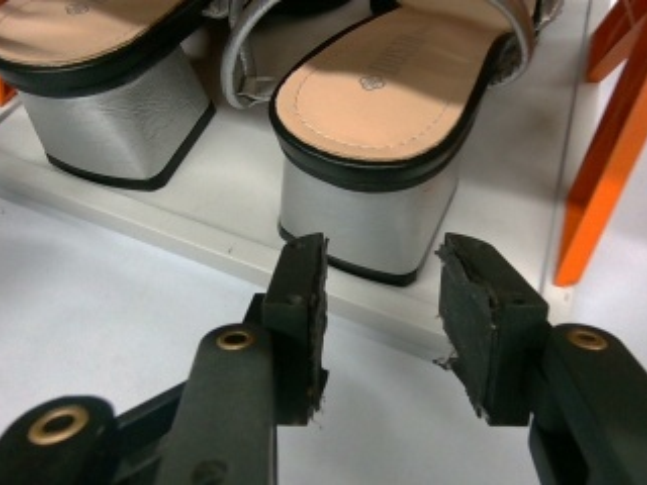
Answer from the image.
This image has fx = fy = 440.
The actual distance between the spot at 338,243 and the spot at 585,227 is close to 74 mm.
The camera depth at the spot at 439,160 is 107 mm.
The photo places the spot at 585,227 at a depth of 127 mm.
